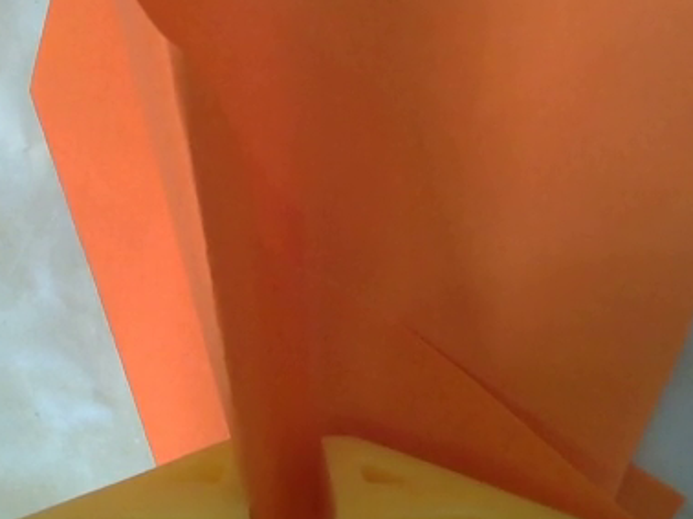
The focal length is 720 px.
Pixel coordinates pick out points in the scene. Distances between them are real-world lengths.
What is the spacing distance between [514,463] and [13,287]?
0.266 ft

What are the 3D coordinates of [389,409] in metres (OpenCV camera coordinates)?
(0.005, 0.018, 0.091)

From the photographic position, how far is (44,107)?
0.107 metres

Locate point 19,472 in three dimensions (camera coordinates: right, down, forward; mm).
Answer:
(-55, 35, 119)

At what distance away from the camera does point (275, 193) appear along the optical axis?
0.308 feet

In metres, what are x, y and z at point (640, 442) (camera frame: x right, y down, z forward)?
(0.032, 0.020, 0.083)

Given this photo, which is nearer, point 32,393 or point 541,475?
point 541,475

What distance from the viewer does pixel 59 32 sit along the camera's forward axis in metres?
0.105

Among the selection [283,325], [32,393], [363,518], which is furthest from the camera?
[32,393]

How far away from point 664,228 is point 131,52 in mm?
73

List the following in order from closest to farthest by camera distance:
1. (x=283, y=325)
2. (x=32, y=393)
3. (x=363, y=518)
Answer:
(x=363, y=518) < (x=283, y=325) < (x=32, y=393)

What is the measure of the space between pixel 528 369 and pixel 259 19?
55mm

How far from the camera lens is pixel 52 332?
11.3cm

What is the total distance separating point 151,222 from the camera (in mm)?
102

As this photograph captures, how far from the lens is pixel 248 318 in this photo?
9.5 centimetres

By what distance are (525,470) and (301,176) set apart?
0.143 feet

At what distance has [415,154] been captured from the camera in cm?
8.6

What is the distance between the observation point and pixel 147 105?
10.0cm

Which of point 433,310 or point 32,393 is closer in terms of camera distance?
point 433,310

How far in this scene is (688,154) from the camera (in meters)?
0.077

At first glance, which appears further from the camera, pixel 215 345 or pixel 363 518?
pixel 215 345

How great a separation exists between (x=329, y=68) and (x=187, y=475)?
0.166 ft
